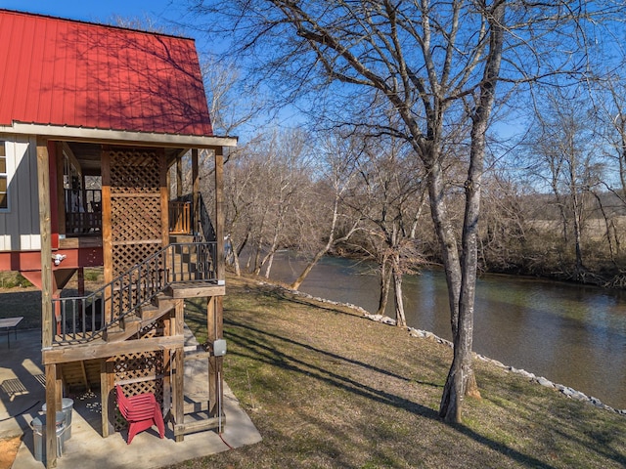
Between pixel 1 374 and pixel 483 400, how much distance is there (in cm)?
964

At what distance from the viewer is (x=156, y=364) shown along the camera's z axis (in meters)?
6.72

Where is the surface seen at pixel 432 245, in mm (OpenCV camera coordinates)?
(6136, 576, 20922)

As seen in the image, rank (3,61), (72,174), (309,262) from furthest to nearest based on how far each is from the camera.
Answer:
(309,262) > (72,174) > (3,61)

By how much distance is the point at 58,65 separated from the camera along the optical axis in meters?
7.04

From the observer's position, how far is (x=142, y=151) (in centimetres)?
650

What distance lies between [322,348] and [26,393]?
6467 millimetres

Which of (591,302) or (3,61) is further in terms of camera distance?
(591,302)

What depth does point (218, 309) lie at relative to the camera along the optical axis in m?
6.17

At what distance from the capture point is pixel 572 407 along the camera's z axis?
27.8 feet

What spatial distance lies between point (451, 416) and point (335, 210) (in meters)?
11.2

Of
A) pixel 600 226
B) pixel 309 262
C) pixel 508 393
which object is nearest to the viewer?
pixel 508 393

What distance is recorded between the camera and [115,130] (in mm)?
5445

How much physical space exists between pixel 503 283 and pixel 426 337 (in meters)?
13.9

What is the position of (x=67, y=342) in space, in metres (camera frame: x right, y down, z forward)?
(-3.24, 1.43, 5.39)

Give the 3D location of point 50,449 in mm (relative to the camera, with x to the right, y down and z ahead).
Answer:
(-3340, 2743, 5195)

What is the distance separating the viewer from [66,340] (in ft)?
17.9

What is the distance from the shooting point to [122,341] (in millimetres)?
5441

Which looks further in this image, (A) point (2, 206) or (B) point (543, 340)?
(B) point (543, 340)

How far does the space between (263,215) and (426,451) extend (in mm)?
17852

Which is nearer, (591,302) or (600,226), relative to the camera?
(591,302)

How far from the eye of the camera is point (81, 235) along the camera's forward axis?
7.02 meters

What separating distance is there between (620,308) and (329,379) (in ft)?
58.6
